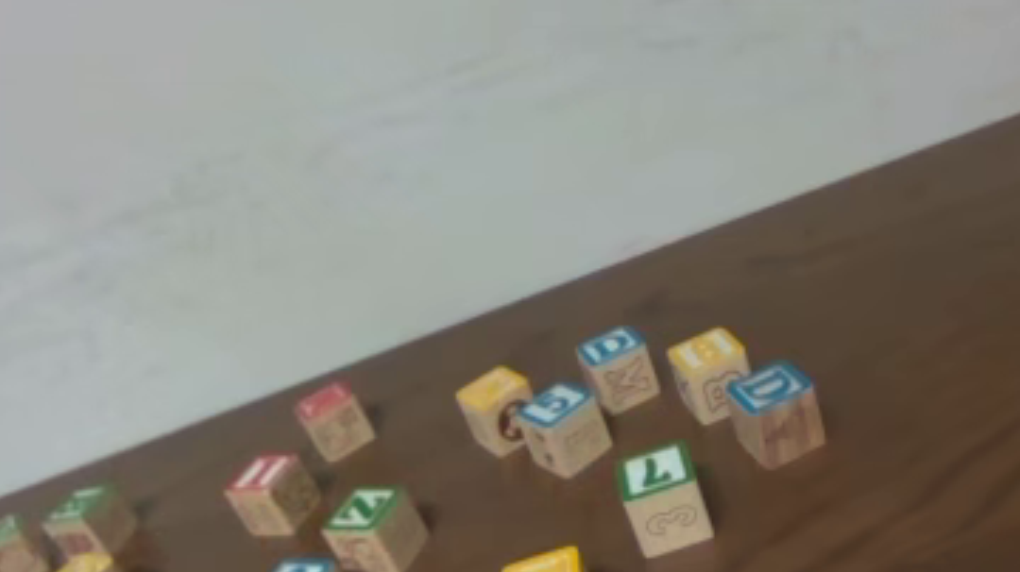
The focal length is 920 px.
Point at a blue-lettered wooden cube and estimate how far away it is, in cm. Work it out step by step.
Pixel: (777, 420)
Edges: (755, 372), (798, 458)
Span in pixels = √((798 - 755)² + (458 - 372)²) = 96 px
Real span ≈ 4.2 cm
Distance from the camera = focal length × real span / span in pixels = 920 × 4.2 / 96 = 40.2 cm
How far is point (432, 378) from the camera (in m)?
0.575
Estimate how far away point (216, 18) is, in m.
0.523
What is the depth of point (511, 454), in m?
0.469
